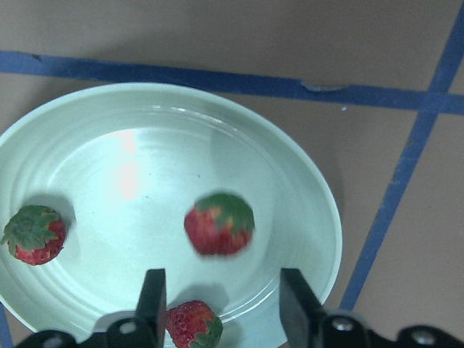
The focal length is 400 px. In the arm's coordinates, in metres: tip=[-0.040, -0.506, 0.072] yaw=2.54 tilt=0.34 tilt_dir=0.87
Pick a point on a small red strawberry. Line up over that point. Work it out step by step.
Small red strawberry: pixel (35, 231)
Spot straight below the gripper: (222, 211)
Gap right in the picture: about -0.097 m
Gap up in the picture: about -0.009 m
Picture right, in the arm's axes = (cos(yaw), sin(yaw)) = (cos(2.54), sin(2.54)) = (-0.824, 0.566)
Picture up, in the arm's axes = (-sin(yaw), cos(yaw)) = (-0.566, -0.824)
Move = gap right * picture right + gap up * picture up = -0.097 * (-0.824, 0.566) + (-0.009) * (-0.566, -0.824) = (0.085, -0.047) m
New position = tip + move = (-0.040, -0.506) + (0.085, -0.047) = (0.045, -0.553) m
Length of the move = sqrt(0.085^2 + (-0.047)^2) = 0.097 m
Lined up before the move (within 0.02 m)? 0.097 >= 0.02, so no
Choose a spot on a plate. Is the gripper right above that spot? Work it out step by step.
Plate: pixel (120, 156)
Spot straight below the gripper: (222, 211)
Gap right in the picture: about -0.053 m
Gap up in the picture: about 0.027 m
Picture right, in the arm's axes = (cos(yaw), sin(yaw)) = (cos(2.54), sin(2.54)) = (-0.824, 0.566)
Picture up, in the arm's axes = (-sin(yaw), cos(yaw)) = (-0.566, -0.824)
Move = gap right * picture right + gap up * picture up = -0.053 * (-0.824, 0.566) + 0.027 * (-0.566, -0.824) = (0.028, -0.052) m
New position = tip + move = (-0.040, -0.506) + (0.028, -0.052) = (-0.012, -0.558) m
Length of the move = sqrt(0.028^2 + (-0.052)^2) = 0.059 m
Lined up (within 0.02 m)? 0.059 >= 0.02, so no
